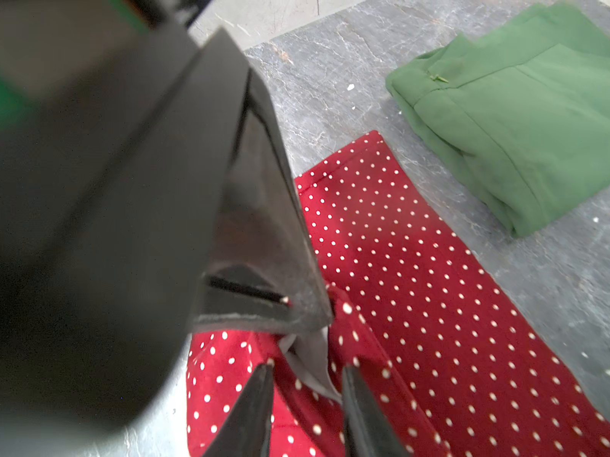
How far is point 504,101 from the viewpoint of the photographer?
23.2 cm

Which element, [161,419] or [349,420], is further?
[161,419]

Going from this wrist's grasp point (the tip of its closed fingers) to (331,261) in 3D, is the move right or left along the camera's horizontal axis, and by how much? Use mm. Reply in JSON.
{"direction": "right", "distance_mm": 21}

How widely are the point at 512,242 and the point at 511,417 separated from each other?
0.404ft

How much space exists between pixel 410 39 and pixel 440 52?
7.2 centimetres

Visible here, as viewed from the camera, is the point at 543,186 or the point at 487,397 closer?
the point at 487,397

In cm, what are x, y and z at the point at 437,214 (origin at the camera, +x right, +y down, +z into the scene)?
(12.0, -1.1, 23.1)

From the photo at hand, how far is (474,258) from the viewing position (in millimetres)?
211

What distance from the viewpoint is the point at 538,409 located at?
166mm

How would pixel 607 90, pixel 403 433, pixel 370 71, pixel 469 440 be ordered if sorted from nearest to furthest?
pixel 403 433 → pixel 469 440 → pixel 607 90 → pixel 370 71

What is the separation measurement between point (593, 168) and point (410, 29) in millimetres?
261

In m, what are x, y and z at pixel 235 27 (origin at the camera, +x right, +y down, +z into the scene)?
(-0.110, -0.296, 0.406)

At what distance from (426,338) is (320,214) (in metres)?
0.131

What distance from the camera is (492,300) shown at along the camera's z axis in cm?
19.8

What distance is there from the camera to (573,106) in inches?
8.65

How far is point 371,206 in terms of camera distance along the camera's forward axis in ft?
0.808

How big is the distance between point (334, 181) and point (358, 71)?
6.30 inches

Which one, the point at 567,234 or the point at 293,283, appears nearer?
the point at 293,283

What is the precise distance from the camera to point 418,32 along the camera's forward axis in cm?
33.6

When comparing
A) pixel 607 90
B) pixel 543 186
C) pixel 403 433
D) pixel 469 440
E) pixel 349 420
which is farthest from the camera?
pixel 607 90

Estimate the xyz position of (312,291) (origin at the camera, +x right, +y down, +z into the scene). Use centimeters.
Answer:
(0.3, 2.1, 9.2)

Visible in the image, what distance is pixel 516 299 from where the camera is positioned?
0.199 m

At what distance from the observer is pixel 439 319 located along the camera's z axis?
0.646ft

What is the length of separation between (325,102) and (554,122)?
21.8 cm

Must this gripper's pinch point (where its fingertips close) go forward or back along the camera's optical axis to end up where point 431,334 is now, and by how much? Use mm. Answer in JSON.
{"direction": "forward", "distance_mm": 98}

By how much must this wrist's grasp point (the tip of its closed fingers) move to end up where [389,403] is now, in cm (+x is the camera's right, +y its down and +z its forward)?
(3.6, 2.1, 1.8)

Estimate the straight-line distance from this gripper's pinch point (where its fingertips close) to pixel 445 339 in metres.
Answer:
0.143
